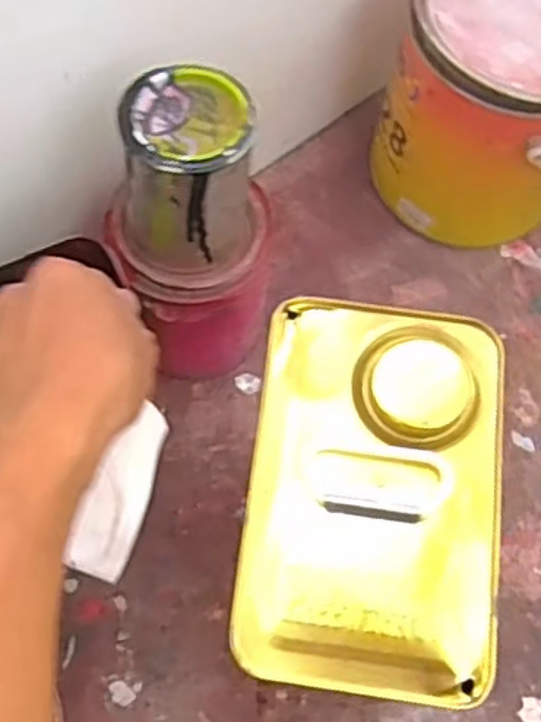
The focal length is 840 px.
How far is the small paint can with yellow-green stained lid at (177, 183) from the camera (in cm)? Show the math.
Edge pixels: (186, 64), (185, 274)
Real span ≈ 12.4 cm
Span in pixels = sqrt((186 - 185)^2 + (274 - 64)^2) = 210 px
Distance from the camera = focal length * real span / span in pixels = 840 * 12.4 / 210 = 49.6 cm
